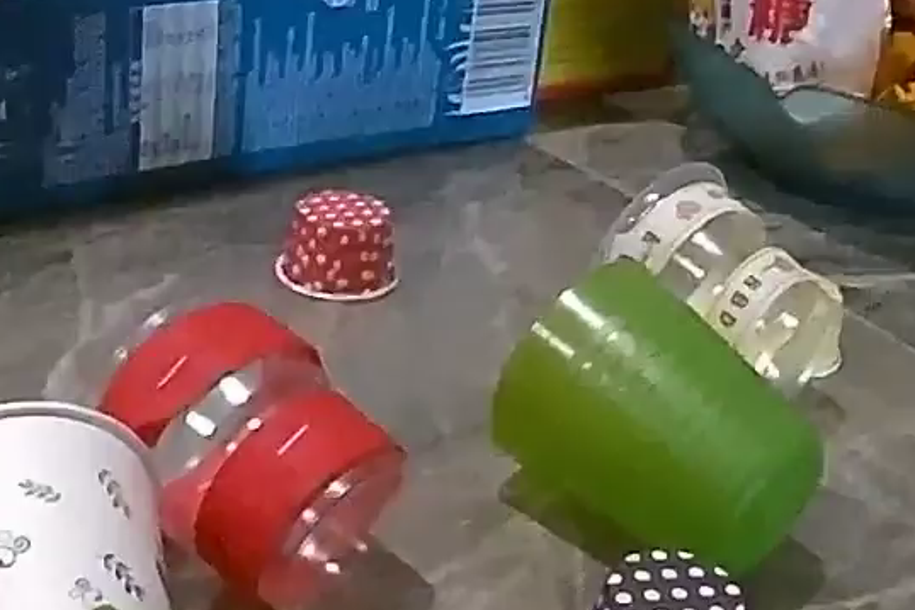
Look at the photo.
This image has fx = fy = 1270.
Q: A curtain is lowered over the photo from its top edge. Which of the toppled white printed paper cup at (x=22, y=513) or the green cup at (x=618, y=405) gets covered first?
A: The green cup
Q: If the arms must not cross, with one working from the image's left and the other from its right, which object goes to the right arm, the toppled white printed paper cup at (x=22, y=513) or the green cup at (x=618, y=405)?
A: The green cup
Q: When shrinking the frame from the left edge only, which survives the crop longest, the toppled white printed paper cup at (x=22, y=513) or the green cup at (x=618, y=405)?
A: The green cup
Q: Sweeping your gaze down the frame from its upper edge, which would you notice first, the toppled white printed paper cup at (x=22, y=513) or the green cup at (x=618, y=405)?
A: The green cup
